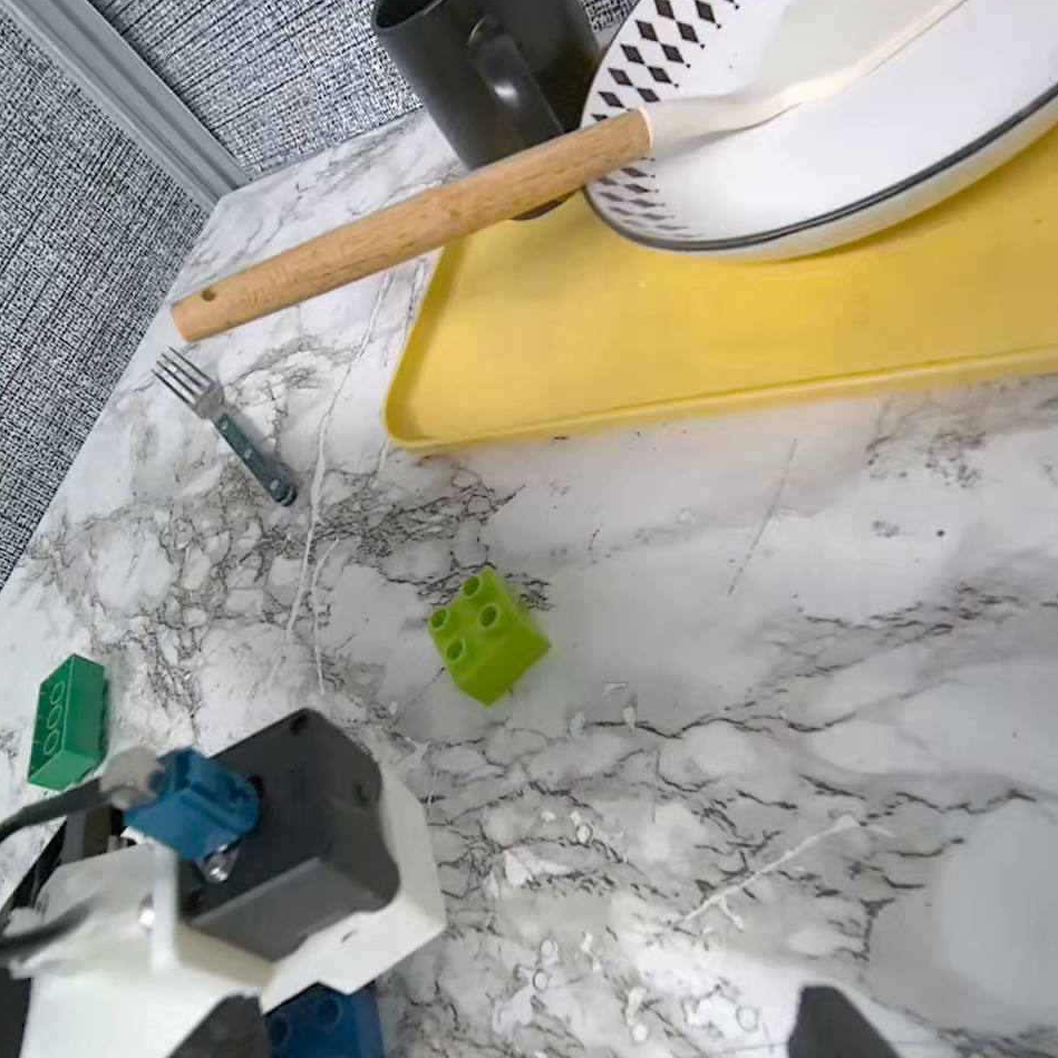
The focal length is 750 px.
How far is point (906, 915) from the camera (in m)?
0.175
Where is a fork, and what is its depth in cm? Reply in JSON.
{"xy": [187, 380], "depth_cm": 54.3}
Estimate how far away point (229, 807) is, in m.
0.154
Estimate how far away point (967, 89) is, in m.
0.245
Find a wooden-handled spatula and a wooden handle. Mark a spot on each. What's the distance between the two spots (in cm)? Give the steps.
Wooden-handled spatula: pixel (856, 13), depth: about 28.2 cm
Wooden handle: pixel (566, 162), depth: about 27.7 cm
Difference across the image: about 12.3 cm
Depth difference = 28.2 - 27.7 = 0.5 cm
Distance = sqrt(difference across the image^2 + depth difference^2) = sqrt(12.3^2 + 0.5^2) = 12.3 cm
